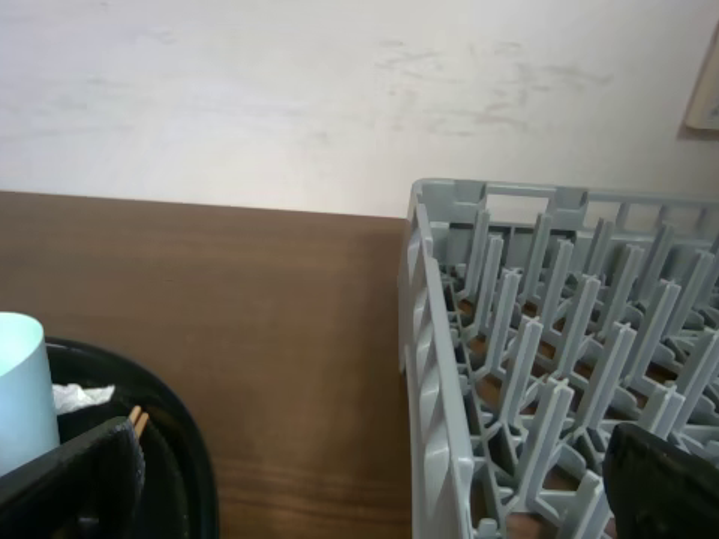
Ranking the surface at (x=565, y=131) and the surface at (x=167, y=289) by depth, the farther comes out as the surface at (x=565, y=131).
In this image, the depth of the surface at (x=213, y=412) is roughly 32.9 cm.
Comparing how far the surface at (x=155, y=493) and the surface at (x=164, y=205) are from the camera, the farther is the surface at (x=164, y=205).
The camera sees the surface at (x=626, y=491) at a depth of 8.6 cm.
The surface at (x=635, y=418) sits 32.0 cm from the camera.
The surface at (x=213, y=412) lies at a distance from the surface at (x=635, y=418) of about 28.4 cm.
